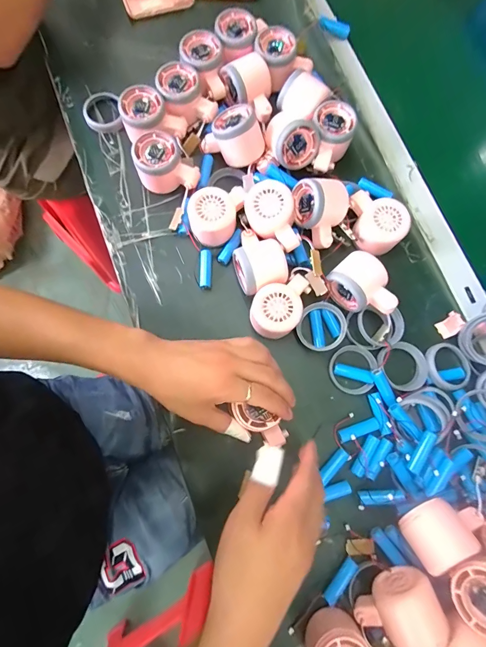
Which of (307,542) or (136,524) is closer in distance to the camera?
(307,542)

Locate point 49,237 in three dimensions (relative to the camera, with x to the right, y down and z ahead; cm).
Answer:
(-67.1, -30.0, 116.2)

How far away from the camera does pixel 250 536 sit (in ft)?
0.910

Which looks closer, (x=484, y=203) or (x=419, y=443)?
(x=419, y=443)

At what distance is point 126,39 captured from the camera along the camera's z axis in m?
0.512

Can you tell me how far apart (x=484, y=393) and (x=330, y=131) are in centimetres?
37.5

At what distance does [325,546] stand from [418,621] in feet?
0.327

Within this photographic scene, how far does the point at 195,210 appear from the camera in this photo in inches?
15.91

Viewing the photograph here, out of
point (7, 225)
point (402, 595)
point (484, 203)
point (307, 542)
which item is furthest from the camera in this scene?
point (7, 225)

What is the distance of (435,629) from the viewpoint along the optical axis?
0.310m

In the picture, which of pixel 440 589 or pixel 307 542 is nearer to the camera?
pixel 307 542

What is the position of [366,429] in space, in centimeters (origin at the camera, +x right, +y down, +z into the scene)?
(15.0, 12.8, 40.5)

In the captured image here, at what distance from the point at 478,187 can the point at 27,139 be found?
34.91 inches

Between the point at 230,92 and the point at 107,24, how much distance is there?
0.791 feet

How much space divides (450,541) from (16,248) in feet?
4.524

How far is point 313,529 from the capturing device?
0.292m

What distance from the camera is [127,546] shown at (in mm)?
467

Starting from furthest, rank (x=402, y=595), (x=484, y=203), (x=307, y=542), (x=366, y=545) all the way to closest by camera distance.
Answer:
(x=484, y=203) → (x=366, y=545) → (x=402, y=595) → (x=307, y=542)

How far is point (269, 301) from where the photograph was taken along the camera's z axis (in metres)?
0.384

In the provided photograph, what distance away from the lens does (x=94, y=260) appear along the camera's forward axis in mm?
1106

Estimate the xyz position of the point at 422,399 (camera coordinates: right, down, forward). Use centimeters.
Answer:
(21.1, 9.0, 39.5)

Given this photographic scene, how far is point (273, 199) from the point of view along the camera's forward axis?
0.391m

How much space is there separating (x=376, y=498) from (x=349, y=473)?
0.119 ft
